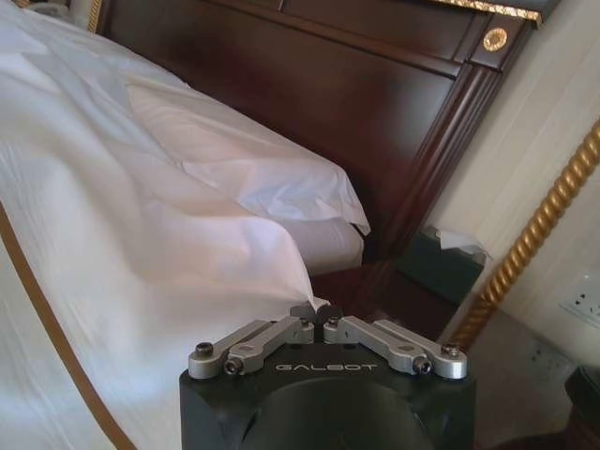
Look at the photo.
Operator: Straight-line distance, the dark headboard at (356, 104) to the white pillow at (254, 169)? Tell me briefly.
Robot: About 45 centimetres, straight-line.
Operator: What's the depth to pixel (164, 38)? Tell me briefly.
Robot: Maybe 146 centimetres.
Operator: Tell me the distance from the viewpoint to the white pillow at (254, 169). Tell me briefly.
Robot: The depth is 61 centimetres.
Operator: Of the dark headboard at (356, 104) and pixel (597, 178), which sits deeper in the scene? Tell me briefly.
Robot: The dark headboard at (356, 104) is further.
Operator: What's the camera depth reading for pixel (309, 78)? Tell me briefly.
Robot: That's 103 centimetres.
